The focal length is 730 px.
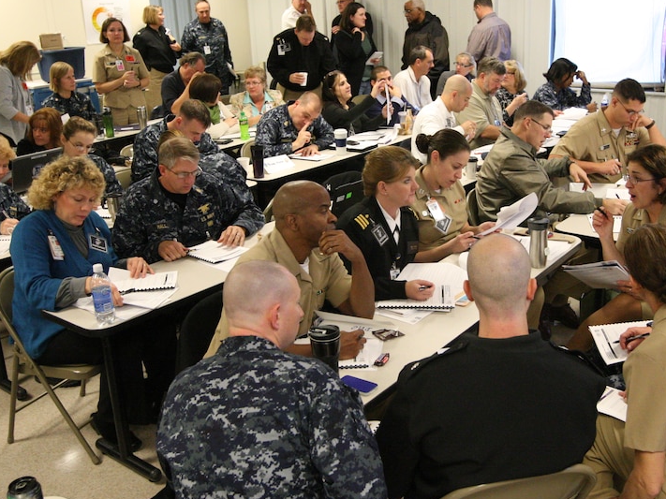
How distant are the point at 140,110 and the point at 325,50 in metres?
2.27

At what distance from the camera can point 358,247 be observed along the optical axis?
3140 mm

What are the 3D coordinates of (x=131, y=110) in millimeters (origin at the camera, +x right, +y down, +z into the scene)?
(-2082, -1456, 7826)

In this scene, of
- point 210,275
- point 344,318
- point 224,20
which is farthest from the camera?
point 224,20

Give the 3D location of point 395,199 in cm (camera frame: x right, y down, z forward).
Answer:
(29, -23, 335)

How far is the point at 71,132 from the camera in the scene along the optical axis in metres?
5.03

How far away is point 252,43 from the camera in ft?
37.4

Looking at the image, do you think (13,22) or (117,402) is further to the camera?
(13,22)

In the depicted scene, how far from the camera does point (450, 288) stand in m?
3.17

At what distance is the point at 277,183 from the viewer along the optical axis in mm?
5475

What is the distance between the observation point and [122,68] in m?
7.74

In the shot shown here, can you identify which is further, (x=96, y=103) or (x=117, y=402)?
(x=96, y=103)

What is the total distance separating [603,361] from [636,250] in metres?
0.72

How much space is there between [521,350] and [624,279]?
1.30 m

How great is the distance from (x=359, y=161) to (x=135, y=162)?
177 centimetres

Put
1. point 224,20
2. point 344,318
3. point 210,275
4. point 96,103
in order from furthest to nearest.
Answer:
point 224,20, point 96,103, point 210,275, point 344,318

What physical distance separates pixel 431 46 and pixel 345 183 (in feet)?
17.0

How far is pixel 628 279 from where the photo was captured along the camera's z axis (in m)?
2.95

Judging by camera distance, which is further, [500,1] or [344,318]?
[500,1]

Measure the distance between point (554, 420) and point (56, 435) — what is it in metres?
2.77

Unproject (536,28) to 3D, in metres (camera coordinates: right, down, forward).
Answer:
(2.42, -2.63, 8.50)

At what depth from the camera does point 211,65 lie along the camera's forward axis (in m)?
9.57

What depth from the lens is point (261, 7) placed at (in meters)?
11.1
